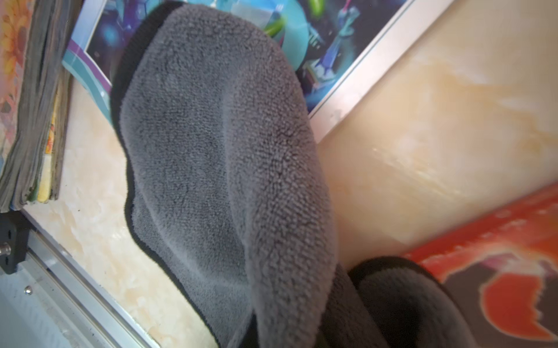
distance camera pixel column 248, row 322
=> about 2.8 inches
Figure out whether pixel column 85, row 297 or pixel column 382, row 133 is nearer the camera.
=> pixel column 382, row 133
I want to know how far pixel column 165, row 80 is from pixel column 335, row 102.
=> about 3.2 inches
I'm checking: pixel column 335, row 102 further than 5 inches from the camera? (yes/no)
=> no
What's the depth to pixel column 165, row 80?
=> about 3.6 inches
